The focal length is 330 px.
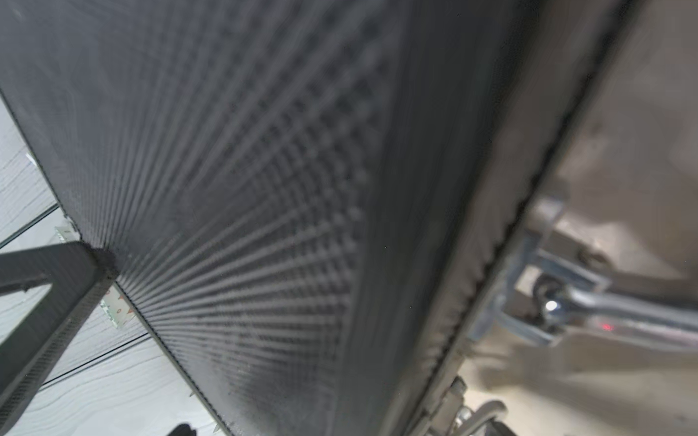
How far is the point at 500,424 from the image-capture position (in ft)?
0.28

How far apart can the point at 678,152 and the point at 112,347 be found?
0.55 metres

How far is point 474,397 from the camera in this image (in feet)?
0.39

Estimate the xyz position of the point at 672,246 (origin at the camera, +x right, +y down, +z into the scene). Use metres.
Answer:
(0.060, 0.005, 0.063)

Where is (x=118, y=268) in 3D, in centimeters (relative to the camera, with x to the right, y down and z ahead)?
(-8.8, 1.8, 12.4)

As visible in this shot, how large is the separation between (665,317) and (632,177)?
0.091 ft

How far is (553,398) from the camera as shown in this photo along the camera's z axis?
0.10 meters

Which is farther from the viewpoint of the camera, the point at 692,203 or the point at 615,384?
the point at 615,384

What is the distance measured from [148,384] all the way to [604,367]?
53.0 cm

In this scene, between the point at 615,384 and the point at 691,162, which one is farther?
the point at 615,384

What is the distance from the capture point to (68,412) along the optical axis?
403 mm

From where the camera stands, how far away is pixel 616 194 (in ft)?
0.21

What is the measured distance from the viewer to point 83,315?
11.7 cm

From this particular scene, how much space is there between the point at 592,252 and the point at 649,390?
1.41 inches

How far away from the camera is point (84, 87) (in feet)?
0.23

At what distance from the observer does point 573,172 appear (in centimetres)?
6.7

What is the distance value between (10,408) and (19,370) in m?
0.02

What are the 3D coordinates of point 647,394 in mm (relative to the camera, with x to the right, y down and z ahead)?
(70, 39, 77)

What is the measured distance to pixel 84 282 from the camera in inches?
4.52

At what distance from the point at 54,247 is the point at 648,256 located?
169mm
